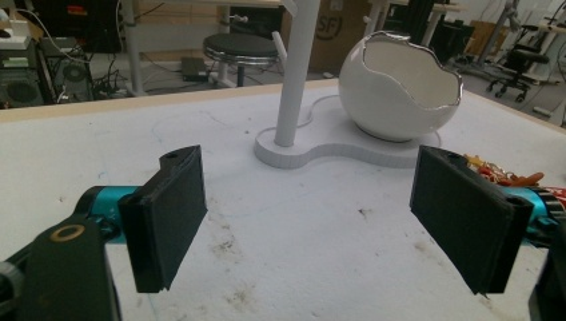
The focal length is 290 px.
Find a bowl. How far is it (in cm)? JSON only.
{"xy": [399, 86], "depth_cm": 27.5}
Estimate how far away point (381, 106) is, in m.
0.294
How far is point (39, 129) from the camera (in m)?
0.278
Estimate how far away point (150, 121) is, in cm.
32.1
